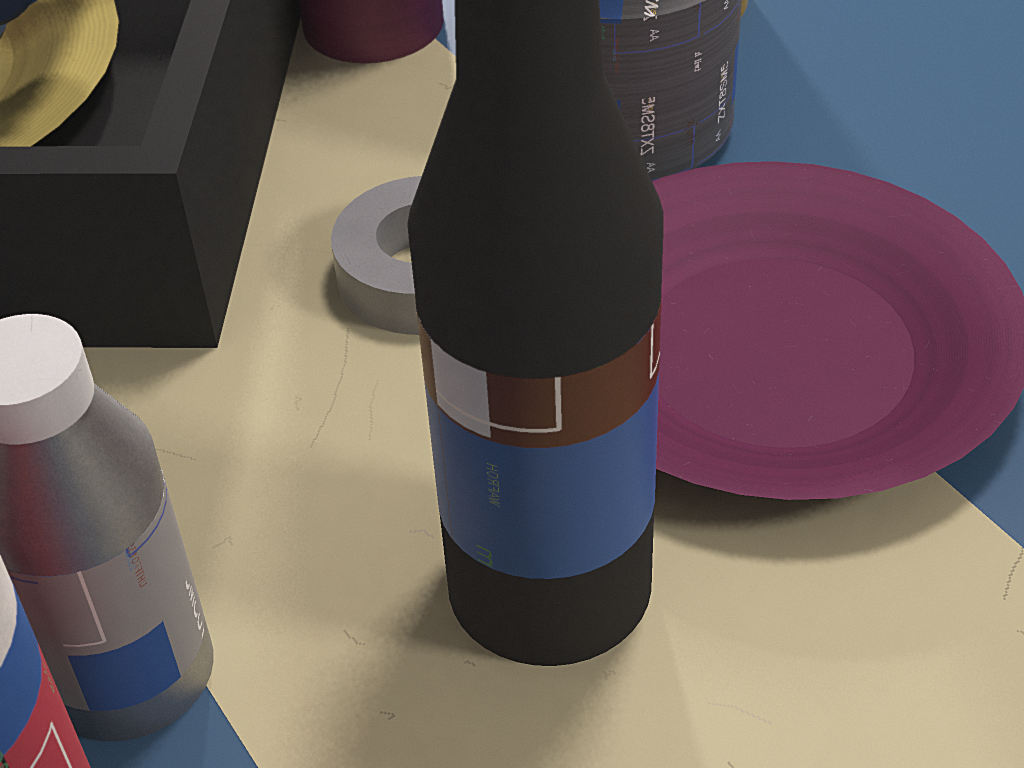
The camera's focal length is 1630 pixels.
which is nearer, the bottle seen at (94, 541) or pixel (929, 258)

The bottle seen at (94, 541).

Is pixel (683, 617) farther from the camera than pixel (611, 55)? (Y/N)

N.

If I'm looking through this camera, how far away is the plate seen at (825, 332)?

542 millimeters.

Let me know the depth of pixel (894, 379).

525 millimeters.

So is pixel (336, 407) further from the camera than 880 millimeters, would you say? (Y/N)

N.

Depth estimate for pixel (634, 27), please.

549 millimeters.

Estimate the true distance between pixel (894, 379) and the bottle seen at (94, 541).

264 millimeters.

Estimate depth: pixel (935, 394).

513 millimeters.

